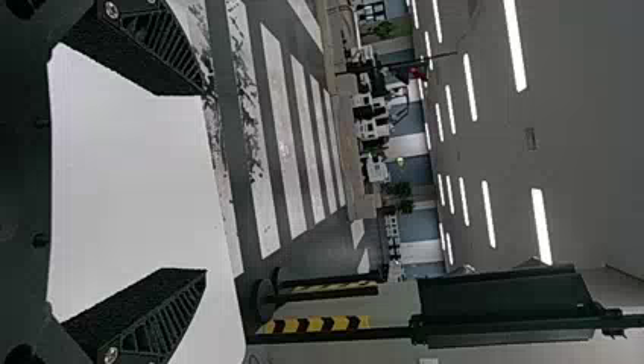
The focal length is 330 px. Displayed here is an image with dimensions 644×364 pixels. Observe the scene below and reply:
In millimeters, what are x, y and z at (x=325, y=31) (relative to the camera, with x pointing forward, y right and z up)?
(6546, -29, 2984)

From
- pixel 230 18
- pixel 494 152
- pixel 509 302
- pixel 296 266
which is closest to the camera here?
pixel 509 302

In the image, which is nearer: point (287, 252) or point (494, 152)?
point (287, 252)

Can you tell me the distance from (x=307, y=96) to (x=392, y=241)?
33.156ft

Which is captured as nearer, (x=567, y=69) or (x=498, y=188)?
(x=567, y=69)

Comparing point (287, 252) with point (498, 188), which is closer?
point (287, 252)

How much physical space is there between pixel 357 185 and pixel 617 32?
5151mm

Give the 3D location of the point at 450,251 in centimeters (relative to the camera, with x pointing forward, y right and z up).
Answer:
(1180.3, 441.5, -253.3)

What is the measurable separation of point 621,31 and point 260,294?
3.050 meters

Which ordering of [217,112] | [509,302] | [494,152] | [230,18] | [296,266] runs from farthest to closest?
[494,152] > [296,266] > [230,18] > [217,112] > [509,302]

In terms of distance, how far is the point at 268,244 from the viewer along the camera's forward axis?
2769 millimetres

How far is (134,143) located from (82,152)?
0.096m

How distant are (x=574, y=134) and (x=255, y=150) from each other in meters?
2.772

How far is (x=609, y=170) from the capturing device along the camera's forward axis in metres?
2.456

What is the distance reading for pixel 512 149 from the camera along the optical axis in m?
4.474

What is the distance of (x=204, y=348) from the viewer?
63.1cm

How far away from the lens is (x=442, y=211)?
12.383 meters

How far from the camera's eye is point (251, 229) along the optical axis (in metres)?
2.520

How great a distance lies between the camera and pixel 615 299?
2.066 metres

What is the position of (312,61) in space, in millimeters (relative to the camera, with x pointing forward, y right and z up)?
(5485, -252, 1989)

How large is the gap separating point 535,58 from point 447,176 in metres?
7.411

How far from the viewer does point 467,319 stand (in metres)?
1.507

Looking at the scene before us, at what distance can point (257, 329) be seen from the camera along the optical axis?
2390 millimetres
